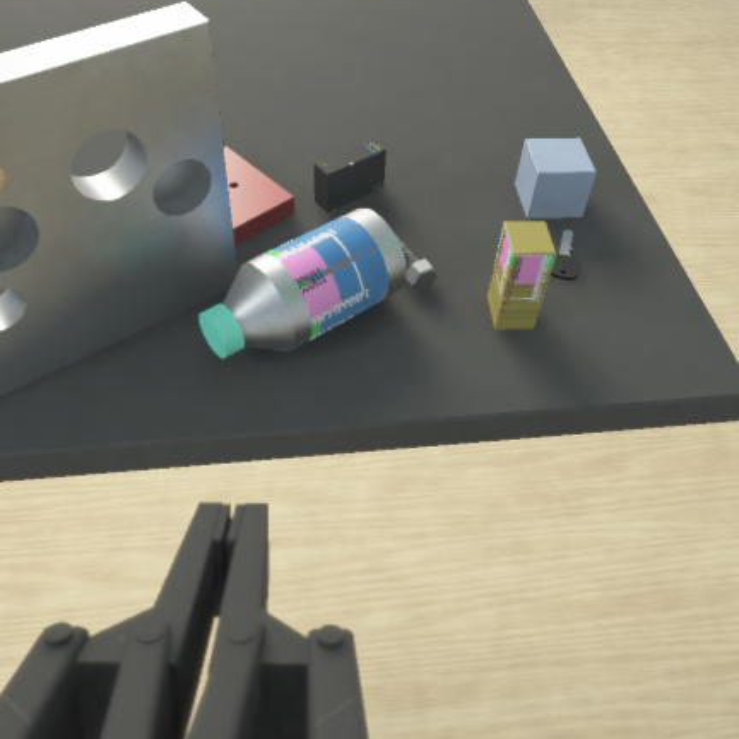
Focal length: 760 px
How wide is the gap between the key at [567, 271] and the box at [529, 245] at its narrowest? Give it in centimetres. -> 3.1 centimetres
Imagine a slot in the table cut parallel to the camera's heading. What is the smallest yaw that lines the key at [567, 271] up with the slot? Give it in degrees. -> 12 deg
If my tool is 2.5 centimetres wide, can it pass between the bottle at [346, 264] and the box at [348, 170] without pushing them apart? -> yes
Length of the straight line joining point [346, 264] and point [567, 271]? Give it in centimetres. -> 17.4 centimetres
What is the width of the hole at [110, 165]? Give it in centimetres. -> 4.2 centimetres
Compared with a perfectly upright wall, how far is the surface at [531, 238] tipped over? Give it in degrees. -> 90 deg
